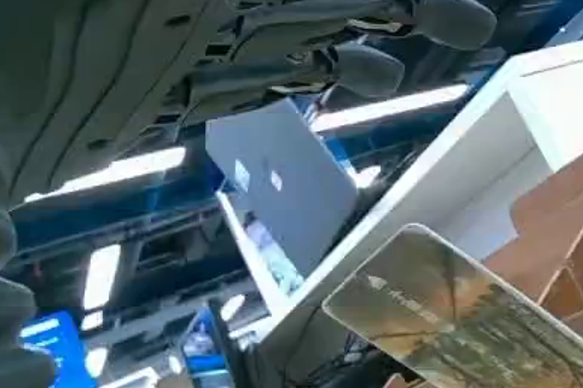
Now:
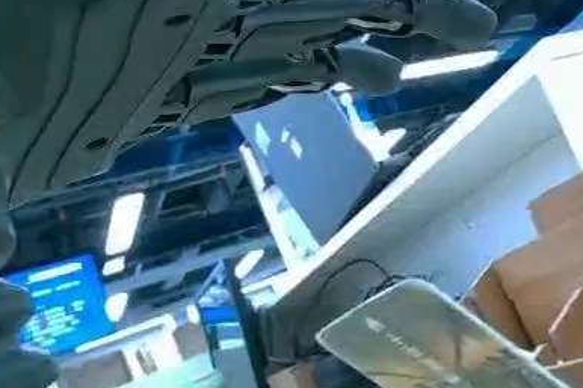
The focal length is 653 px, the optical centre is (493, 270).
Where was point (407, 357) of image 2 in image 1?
[406, 312]
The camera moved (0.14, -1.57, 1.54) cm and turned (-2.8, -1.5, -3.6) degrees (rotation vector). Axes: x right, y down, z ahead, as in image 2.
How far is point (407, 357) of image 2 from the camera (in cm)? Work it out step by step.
Same point in image 1: (406, 312)
Lens distortion: small
Without the rotation = (406, 312) rotated by (2.8, 1.5, 3.6) degrees = (422, 275)
Disparity in y = 275 - 357 = -82 px
Pixels from centre = 275 - 270 = 5 px
Depth = (focal length × move down - pixels from centre × move ahead) / disparity = (653 × (-1.57) - 5 × 1.54) / (-82) = (-1025.21 - 7.7) / (-82) = -1032.91 / (-82) = 12.6 cm
